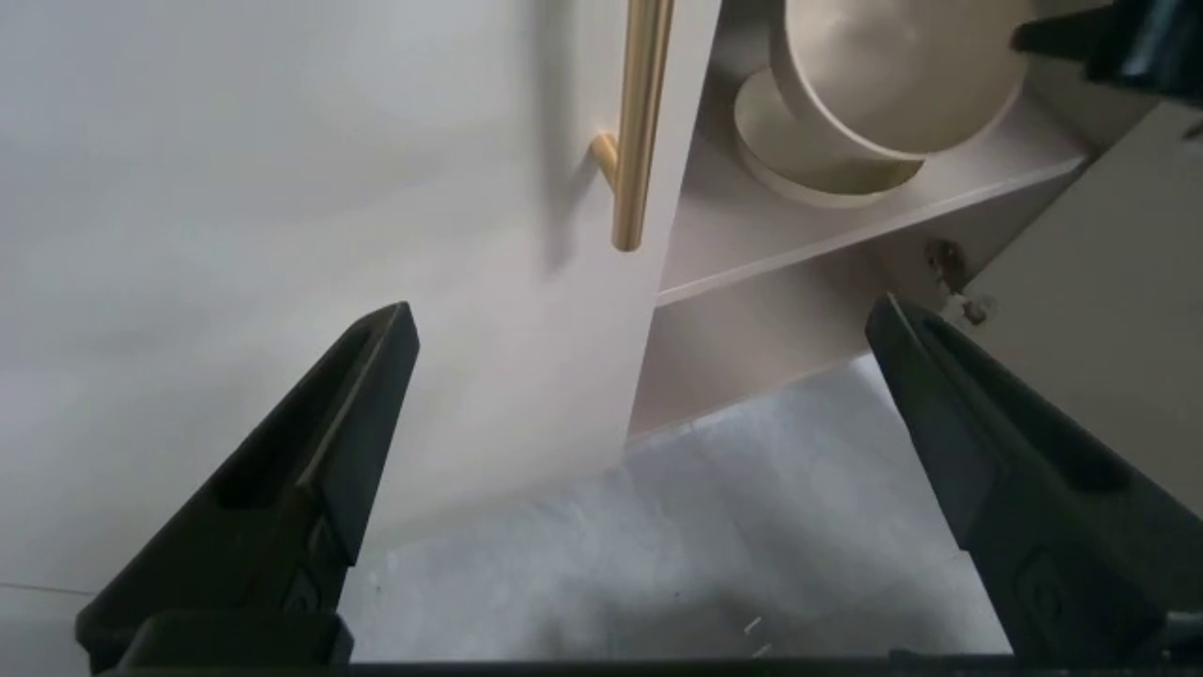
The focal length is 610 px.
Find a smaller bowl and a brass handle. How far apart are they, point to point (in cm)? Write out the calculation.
Smaller bowl: at (829, 179), depth ≈ 43.6 cm
Brass handle: at (624, 157), depth ≈ 20.5 cm
Offset across the image ≈ 16.6 cm
Depth offset = 43.6 - 20.5 = 23.1 cm
Distance = √(offset across the image² + depth offset²) = √(16.6² + 23.1²) = 28.4 cm
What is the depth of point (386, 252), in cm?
22.3
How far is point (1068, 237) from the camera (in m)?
0.503
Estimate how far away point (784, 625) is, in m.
0.672
